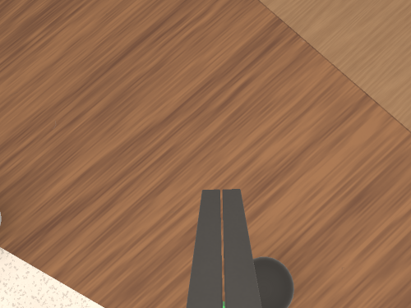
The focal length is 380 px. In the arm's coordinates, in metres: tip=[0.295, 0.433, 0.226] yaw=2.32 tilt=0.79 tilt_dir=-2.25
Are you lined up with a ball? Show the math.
Ball: pixel (274, 285)
Going straight down, the gripper lands at: (257, 237)
Offset right in the image ≈ 0.010 m
Offset up in the image ≈ -0.031 m
Image right, in the arm's axes = (cos(yaw), sin(yaw)) = (cos(2.32), sin(2.32)) = (-0.681, 0.732)
Image up, in the arm's axes = (-sin(yaw), cos(yaw)) = (-0.732, -0.681)
Move = offset right × image right + offset up × image up = 0.010 × (-0.681, 0.732) + (-0.031) × (-0.732, -0.681) = (0.016, 0.028) m
Goal = tip + move = (0.295, 0.433) + (0.016, 0.028) = (0.311, 0.461) m
Distance to move = √(0.016² + 0.028²) = 0.032 m
Lined up (within 0.02 m)? 0.032 ≥ 0.02, so no
